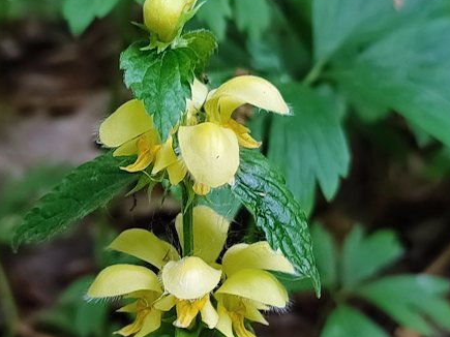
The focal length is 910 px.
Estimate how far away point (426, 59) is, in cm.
33.5
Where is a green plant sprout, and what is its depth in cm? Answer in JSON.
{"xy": [211, 317], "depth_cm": 22.7}
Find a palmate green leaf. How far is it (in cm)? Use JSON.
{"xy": [401, 52], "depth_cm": 33.8}
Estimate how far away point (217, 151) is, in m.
0.211
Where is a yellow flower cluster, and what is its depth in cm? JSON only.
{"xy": [195, 280], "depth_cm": 22.1}
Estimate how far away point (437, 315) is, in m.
0.375
